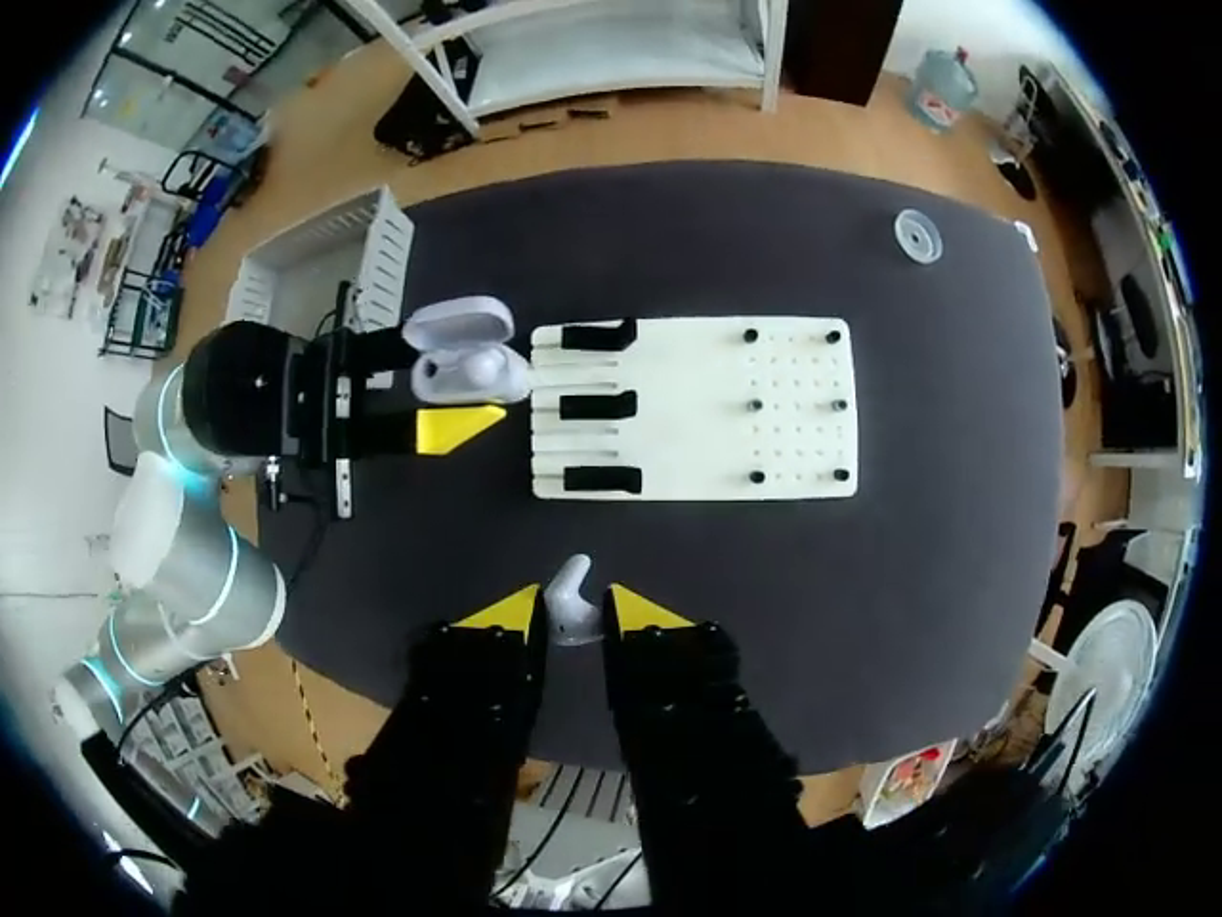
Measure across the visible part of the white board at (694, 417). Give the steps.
Actual size ≈ 15.8 cm
Endpoints: (694, 318), (694, 499)
Size in the image = 499 - 318 = 181 px
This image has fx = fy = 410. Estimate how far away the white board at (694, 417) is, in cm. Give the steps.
Distance from the camera = focal length · actual size / size in the image = 410 · 15.8 / 181 = 35.8 cm
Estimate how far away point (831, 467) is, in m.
0.307
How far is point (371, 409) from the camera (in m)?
0.420
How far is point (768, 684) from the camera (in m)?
0.320
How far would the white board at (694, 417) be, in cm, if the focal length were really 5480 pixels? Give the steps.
Distance from the camera = focal length · actual size / size in the image = 5480 · 15.8 / 181 = 478.4 cm
